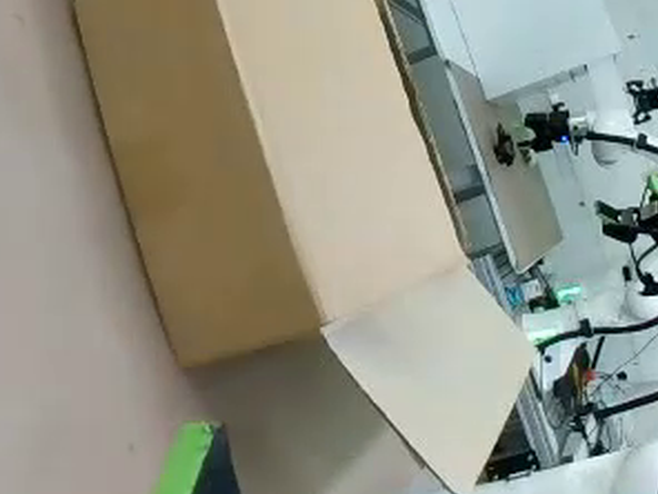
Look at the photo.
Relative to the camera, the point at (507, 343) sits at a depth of twenty-eight inches.
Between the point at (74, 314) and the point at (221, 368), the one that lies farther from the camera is the point at (221, 368).
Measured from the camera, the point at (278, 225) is eighteen inches away.
